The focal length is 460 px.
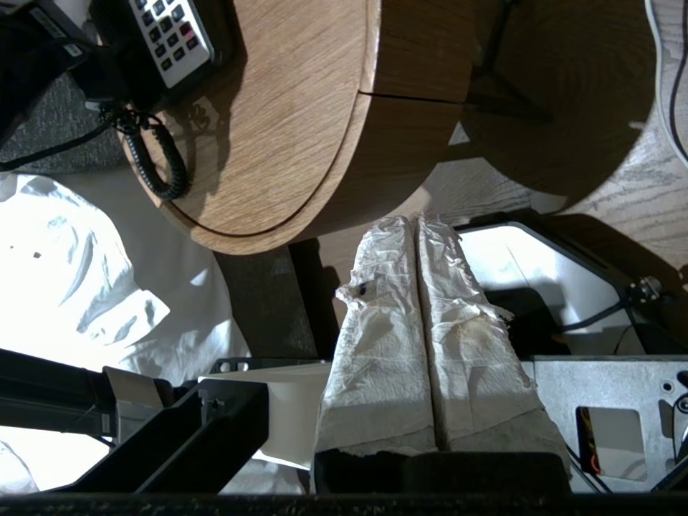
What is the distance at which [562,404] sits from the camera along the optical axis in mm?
451

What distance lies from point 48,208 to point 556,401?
0.81 meters

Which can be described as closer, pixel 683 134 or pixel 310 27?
pixel 310 27

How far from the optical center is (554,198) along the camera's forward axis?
33.76 inches

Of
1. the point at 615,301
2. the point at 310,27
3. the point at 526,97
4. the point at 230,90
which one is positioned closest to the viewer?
the point at 310,27

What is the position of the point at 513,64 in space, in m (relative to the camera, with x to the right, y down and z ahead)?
(0.314, -0.361, 0.830)

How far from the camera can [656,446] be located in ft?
1.29

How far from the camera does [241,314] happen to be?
1.02m

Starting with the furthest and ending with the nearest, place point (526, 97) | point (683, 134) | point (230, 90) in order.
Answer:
1. point (526, 97)
2. point (683, 134)
3. point (230, 90)

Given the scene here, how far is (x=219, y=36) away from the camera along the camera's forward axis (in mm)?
394

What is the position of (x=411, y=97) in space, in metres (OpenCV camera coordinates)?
(0.055, -0.133, 0.374)

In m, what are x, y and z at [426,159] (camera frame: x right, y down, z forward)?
(0.082, -0.099, 0.455)

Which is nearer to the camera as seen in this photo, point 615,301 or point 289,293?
point 615,301

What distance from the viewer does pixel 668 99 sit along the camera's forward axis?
27.51 inches

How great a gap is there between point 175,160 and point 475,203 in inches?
25.56

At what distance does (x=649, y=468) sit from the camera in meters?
0.40

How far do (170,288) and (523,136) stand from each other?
736 mm

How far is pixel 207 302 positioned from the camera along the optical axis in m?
0.95

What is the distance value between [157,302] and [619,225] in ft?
2.74

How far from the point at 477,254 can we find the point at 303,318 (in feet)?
1.90

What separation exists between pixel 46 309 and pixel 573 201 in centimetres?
94.6

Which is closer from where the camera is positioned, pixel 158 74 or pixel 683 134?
pixel 158 74

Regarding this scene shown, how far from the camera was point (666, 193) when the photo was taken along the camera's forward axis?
2.426 ft
